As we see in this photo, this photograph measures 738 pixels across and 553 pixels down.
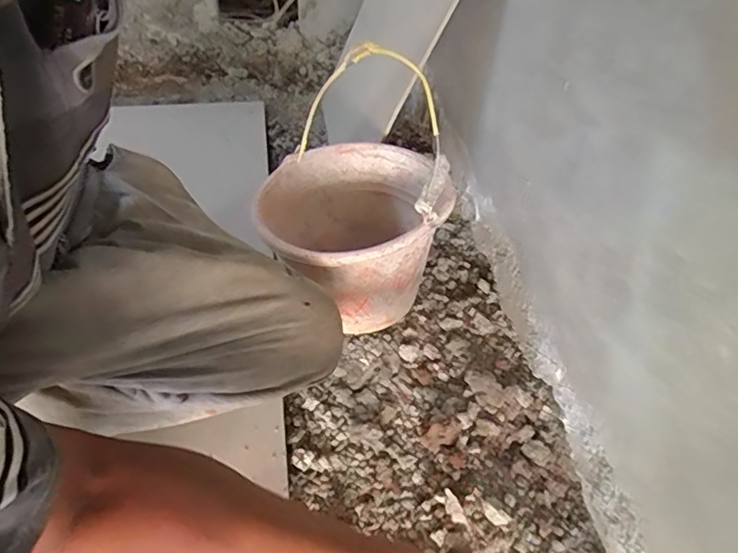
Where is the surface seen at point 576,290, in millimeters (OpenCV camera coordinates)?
(232, 16, 605)

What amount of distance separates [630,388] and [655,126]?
0.246 m

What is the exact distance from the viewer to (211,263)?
0.507m

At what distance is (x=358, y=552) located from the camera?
382 millimetres

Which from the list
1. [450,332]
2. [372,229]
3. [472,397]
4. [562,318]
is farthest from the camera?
[372,229]

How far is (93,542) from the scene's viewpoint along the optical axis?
1.064 ft

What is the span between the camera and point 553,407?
69.5cm

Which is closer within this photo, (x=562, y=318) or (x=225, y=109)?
(x=562, y=318)

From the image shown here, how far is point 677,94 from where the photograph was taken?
438 millimetres

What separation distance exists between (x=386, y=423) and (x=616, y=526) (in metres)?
0.284

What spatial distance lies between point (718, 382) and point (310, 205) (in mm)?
582

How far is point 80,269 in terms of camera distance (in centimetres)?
41.4

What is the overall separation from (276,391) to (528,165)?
41.7 centimetres

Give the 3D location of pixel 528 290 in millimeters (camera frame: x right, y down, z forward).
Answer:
(216, 18, 736)

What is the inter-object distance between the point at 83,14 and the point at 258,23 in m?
1.310

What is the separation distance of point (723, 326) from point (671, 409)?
99 millimetres

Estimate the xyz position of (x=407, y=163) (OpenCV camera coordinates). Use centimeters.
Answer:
(5.9, -17.3, 82.7)

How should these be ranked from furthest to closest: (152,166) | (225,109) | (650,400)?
(225,109) → (152,166) → (650,400)

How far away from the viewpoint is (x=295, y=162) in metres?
0.775

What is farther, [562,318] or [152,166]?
[562,318]

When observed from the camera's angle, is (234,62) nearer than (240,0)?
Yes

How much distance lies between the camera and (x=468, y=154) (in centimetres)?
89.8

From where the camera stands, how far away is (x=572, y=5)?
584 millimetres
